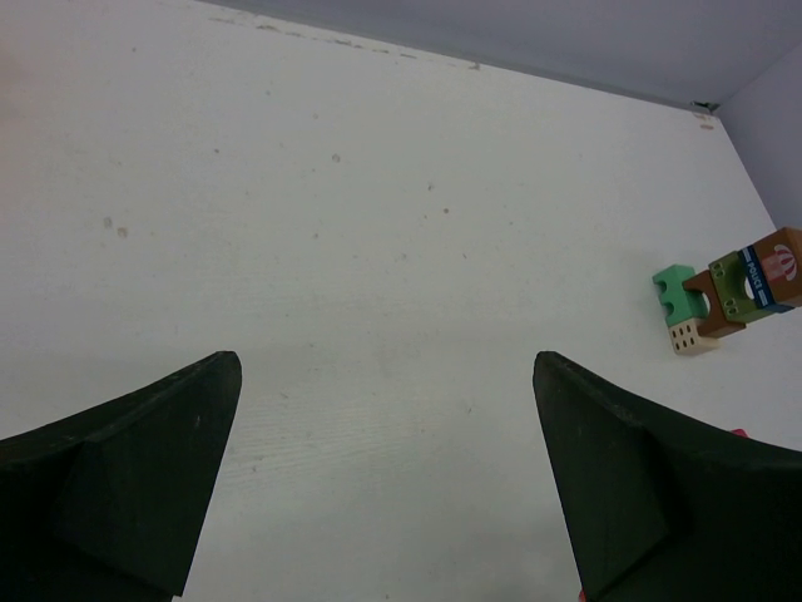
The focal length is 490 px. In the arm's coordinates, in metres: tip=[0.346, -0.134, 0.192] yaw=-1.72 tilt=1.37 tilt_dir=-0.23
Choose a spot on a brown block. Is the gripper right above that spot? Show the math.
Brown block: pixel (778, 251)
Where the gripper would land: (281, 486)
Error right in the picture ≈ 0.396 m
Error up in the picture ≈ 0.201 m
Picture right, in the arm's axes = (cos(yaw), sin(yaw)) = (cos(-1.72), sin(-1.72)) = (-0.149, -0.989)
Picture up, in the arm's axes = (-sin(yaw), cos(yaw)) = (0.989, -0.149)
Move = error right · picture right + error up · picture up = 0.396 · (-0.149, -0.989) + 0.201 · (0.989, -0.149) = (0.140, -0.422) m
Target = tip + move = (0.346, -0.134) + (0.140, -0.422) = (0.486, -0.556) m
Length of the move = √(0.140² + (-0.422)²) = 0.445 m
Lined up (within 0.02 m)? 0.445 ≥ 0.02, so no
